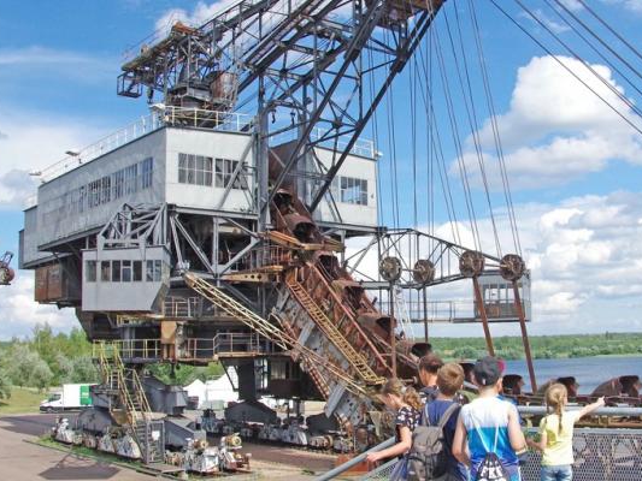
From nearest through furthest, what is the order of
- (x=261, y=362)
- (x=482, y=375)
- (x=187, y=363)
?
1. (x=482, y=375)
2. (x=187, y=363)
3. (x=261, y=362)

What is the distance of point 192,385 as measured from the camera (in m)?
71.8

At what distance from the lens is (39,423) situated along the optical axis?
188 ft

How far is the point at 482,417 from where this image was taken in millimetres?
7599

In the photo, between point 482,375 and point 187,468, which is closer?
point 482,375

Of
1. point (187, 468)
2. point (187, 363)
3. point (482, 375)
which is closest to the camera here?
point (482, 375)

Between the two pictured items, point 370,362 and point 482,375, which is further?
point 370,362

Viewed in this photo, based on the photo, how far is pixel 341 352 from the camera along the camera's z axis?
32.3 m

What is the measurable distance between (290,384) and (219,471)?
9970 mm

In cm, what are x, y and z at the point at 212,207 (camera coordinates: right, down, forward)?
(-442, -136, 3770)

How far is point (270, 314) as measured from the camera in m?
36.9

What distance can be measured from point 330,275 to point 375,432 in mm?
6995

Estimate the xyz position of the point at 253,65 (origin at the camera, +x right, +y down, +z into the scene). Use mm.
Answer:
(-2926, -7655, 40020)

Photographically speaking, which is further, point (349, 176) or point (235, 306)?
point (349, 176)

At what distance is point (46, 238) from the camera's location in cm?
4852

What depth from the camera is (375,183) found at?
4287 cm

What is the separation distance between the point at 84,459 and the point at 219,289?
8.57m

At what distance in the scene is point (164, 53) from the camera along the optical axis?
152 feet

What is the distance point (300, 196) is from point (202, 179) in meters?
4.80

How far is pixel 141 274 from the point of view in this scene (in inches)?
1375

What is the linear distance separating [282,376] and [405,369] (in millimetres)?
12124

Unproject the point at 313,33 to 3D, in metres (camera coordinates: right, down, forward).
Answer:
(-0.28, -8.28, 36.33)

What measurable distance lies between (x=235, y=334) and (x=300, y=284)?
14.5 feet
